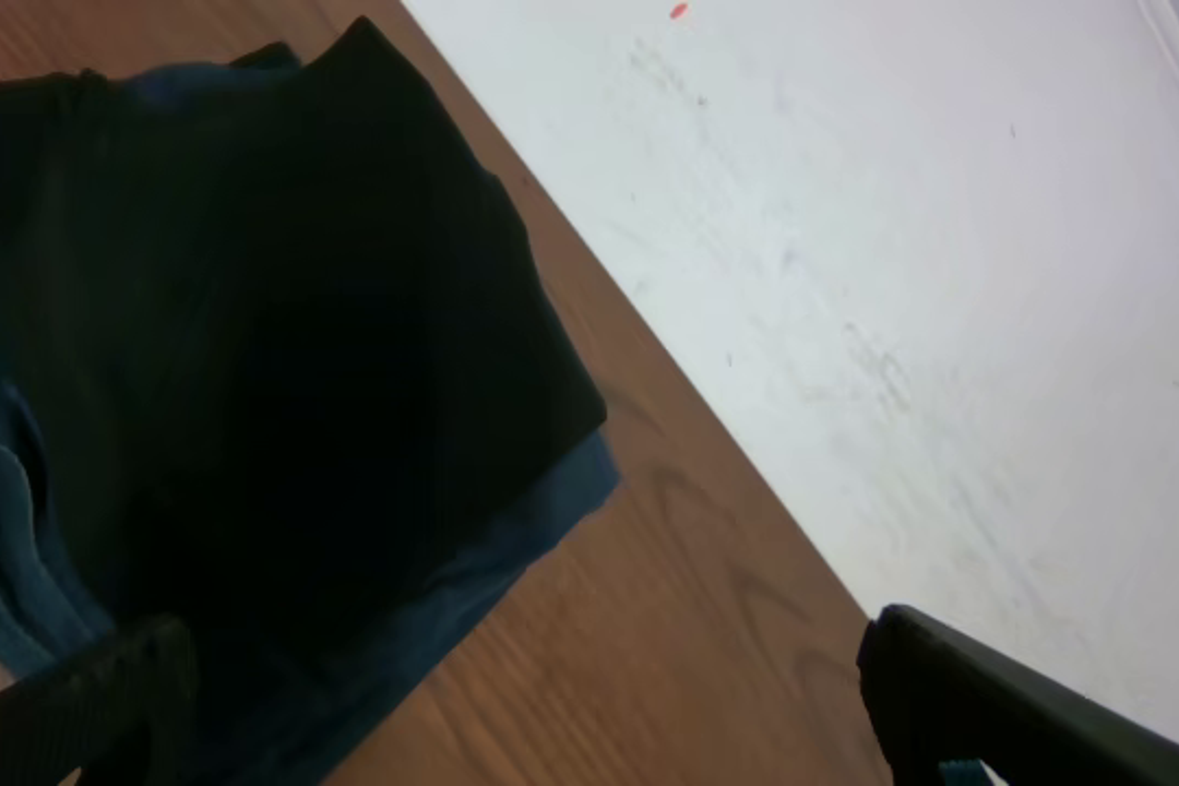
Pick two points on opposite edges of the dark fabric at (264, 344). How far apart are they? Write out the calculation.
Actual size ≈ 18.9 cm
Edges: (49, 460), (513, 212)
Apparent size = sqrt((513 - 49)^2 + (460 - 212)^2) = 526 px
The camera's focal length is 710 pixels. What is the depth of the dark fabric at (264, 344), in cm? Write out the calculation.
Distance from the camera = focal length * actual size / apparent size = 710 * 18.9 / 526 = 25.5 cm
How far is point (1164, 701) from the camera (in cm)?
56.1
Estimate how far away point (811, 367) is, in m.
0.548
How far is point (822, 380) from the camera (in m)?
0.550
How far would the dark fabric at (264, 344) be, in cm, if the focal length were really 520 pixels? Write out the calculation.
Distance from the camera = focal length * actual size / apparent size = 520 * 18.9 / 526 = 18.7 cm
